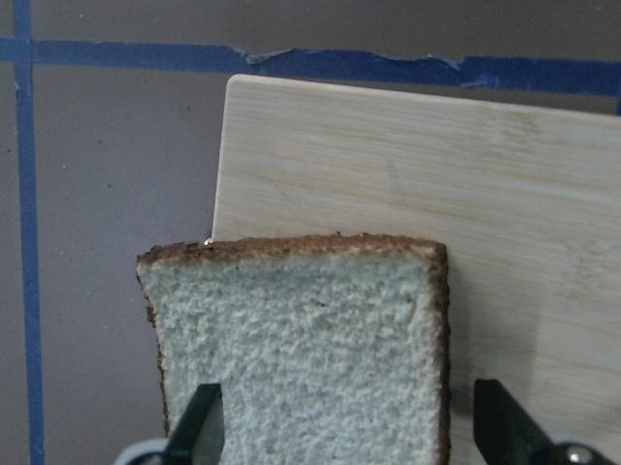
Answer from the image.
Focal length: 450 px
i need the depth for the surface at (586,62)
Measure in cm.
It's 13.5 cm away.

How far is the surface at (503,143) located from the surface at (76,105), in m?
0.173 m or so.

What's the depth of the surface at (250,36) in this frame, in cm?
16.5 cm, roughly.

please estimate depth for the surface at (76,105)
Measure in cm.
19.4 cm from the camera.

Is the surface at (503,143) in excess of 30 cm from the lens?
nope

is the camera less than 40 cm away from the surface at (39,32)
yep

